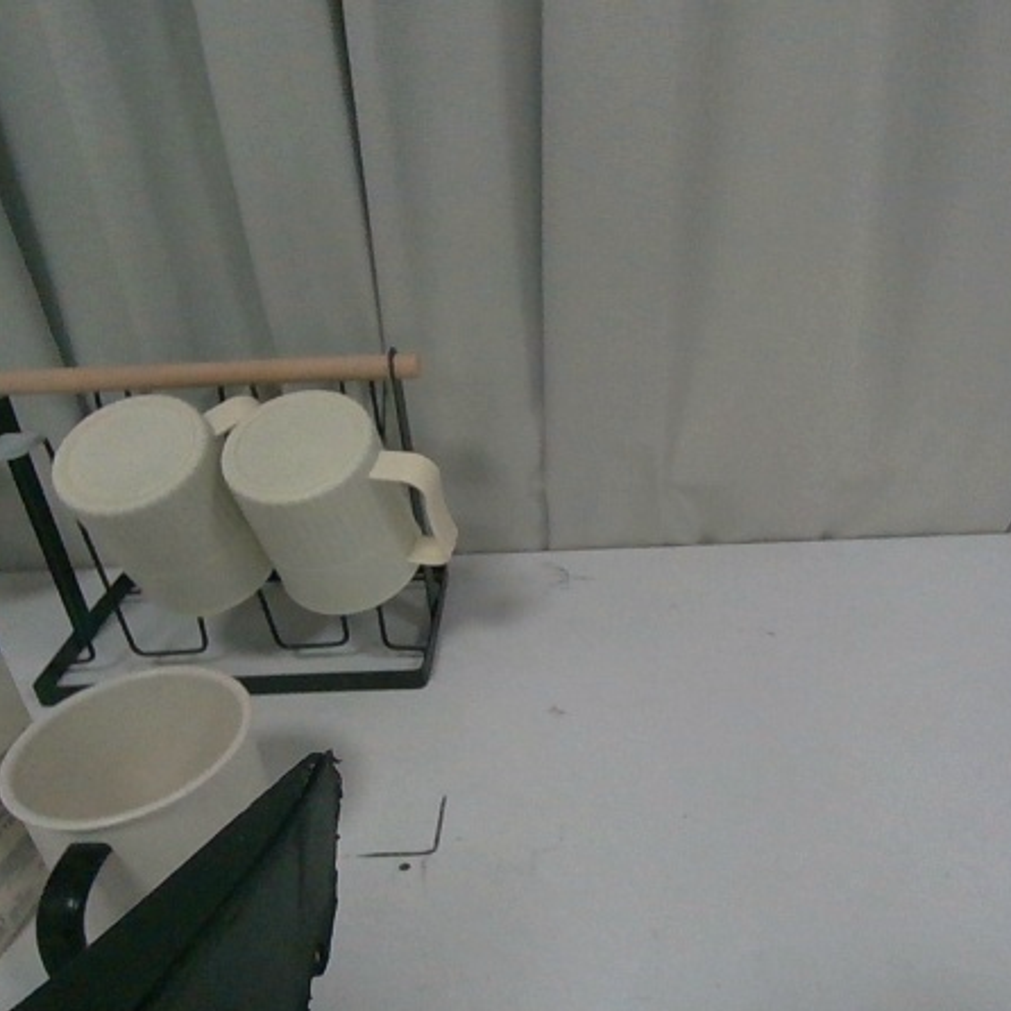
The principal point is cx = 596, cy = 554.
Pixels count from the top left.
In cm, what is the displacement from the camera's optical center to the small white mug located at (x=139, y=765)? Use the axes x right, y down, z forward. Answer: (-21.1, 9.7, 41.4)
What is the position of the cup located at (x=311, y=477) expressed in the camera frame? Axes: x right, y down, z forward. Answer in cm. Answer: (-13.5, -3.7, 42.7)
